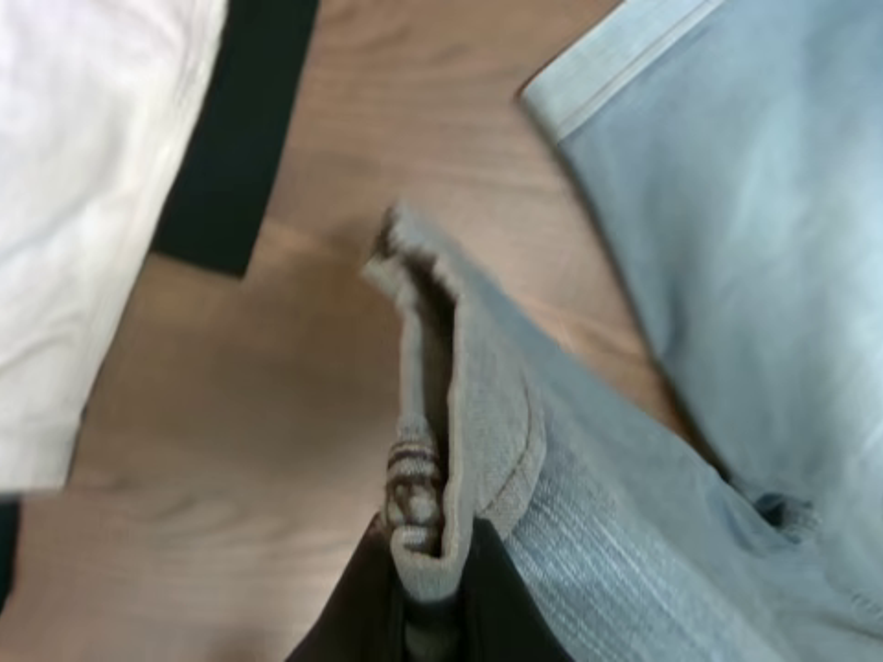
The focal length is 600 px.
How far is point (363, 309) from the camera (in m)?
0.335
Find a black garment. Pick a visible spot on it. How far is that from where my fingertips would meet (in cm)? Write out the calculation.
Where the fingertips would meet: at (436, 544), depth ≈ 9.5 cm
Black garment: at (212, 212), depth ≈ 31.8 cm
Ahead = object depth − fingertip depth = 31.8 − 9.5 = 22.3 cm
Right of the fingertips ≈ -12.2 cm
Down from the fingertips ≈ -9.8 cm
Total distance = √(ahead² + right² + down²) = √(22.3² + (-12.2)² + (-9.8)²) = 27.2 cm
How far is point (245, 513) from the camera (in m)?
0.344
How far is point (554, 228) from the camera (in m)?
0.340
